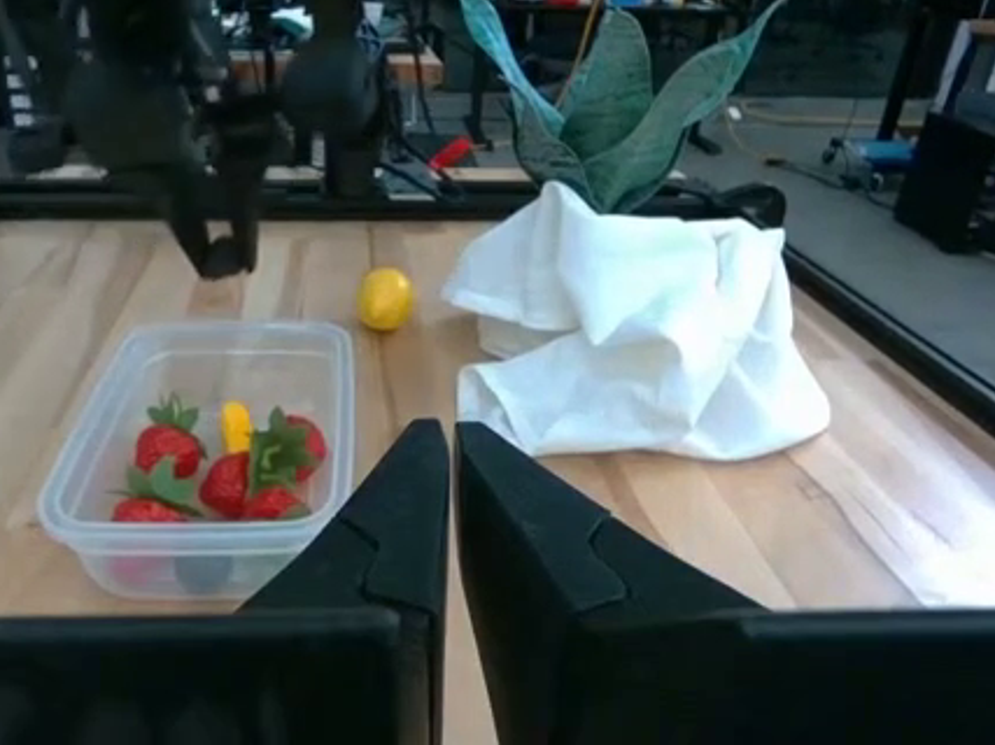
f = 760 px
Prompt: Taking depth into account, what's the distance between the white cloth near (x=634, y=306) and the yellow lemon near (x=385, y=299)?
Response: My estimate is 16.8 centimeters.

Prompt: how wide the white cloth near (x=634, y=306) is?
Response: Around 12.4 centimeters, I'd say.

Prompt: For this photo, is the red strawberry near (x=224, y=485) or the white cloth near (x=634, y=306) closer to the camera?
Response: The red strawberry, by the look of it.

